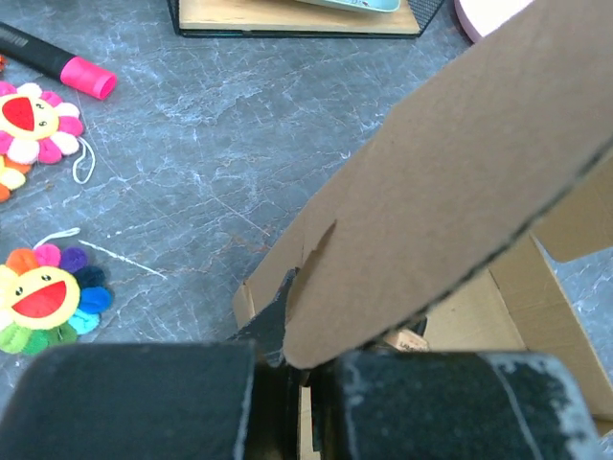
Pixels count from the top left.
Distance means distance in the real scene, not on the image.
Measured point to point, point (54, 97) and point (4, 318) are 17.3 centimeters apart.
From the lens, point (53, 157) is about 27.8 centimeters away.
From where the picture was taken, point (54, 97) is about 29.4 centimeters away.
